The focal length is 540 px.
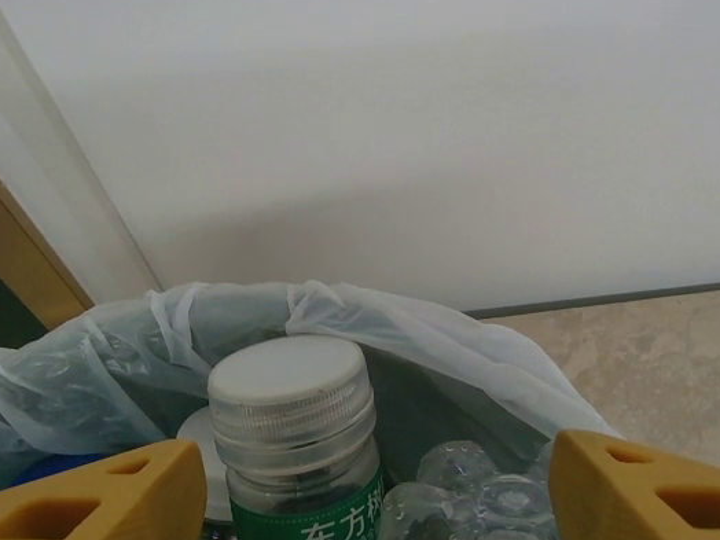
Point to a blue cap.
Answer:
(59, 465)

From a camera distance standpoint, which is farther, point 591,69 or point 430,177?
point 430,177

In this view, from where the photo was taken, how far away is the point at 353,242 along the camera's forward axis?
0.421 meters

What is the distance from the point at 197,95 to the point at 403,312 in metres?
0.236

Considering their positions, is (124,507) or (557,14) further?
(557,14)

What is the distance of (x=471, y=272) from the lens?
45.3 cm

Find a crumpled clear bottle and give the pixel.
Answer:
(484, 521)

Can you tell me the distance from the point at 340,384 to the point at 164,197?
295mm

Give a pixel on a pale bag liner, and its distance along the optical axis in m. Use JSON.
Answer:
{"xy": [388, 329], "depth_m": 0.146}

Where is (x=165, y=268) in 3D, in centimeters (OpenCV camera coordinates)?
(-15.8, -0.1, 43.6)

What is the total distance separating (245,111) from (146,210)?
0.117m

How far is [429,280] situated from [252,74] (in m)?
0.229

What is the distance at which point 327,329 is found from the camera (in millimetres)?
153

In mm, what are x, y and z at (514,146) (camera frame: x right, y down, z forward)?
(104, -83, 357)

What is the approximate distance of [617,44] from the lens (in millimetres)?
304

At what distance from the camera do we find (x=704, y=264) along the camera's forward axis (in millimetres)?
459

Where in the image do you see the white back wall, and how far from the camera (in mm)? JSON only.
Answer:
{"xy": [415, 117], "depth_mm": 337}

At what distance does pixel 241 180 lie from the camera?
370mm

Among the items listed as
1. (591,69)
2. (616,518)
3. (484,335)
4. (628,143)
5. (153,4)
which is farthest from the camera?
(628,143)

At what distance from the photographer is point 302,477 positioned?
123 millimetres

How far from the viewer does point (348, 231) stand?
41.1 cm
